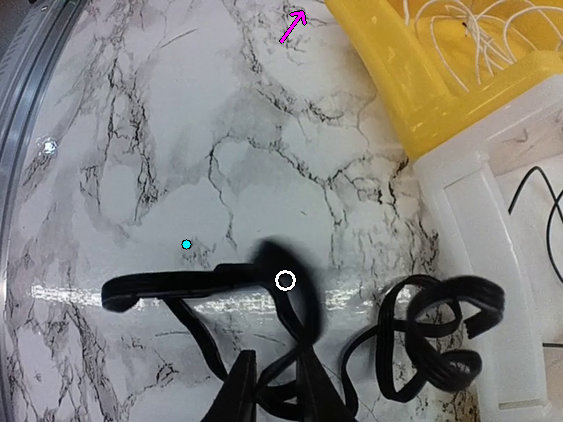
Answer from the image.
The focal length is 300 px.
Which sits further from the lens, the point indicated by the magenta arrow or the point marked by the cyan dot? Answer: Ranking the point marked by the cyan dot and the point indicated by the magenta arrow by depth, the farther comes out as the point indicated by the magenta arrow.
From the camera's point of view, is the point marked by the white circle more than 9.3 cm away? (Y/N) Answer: Y.
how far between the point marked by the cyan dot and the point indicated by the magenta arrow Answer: The distance separating the point marked by the cyan dot and the point indicated by the magenta arrow is roughly 17 cm.
